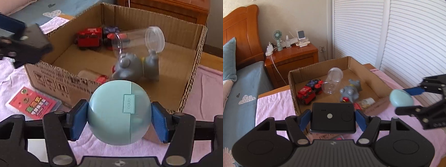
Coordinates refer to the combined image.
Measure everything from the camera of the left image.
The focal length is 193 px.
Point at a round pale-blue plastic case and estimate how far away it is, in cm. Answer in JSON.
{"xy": [119, 113], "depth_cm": 11.8}
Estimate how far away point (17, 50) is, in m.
0.158
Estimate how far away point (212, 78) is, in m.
0.347
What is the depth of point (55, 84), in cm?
26.8
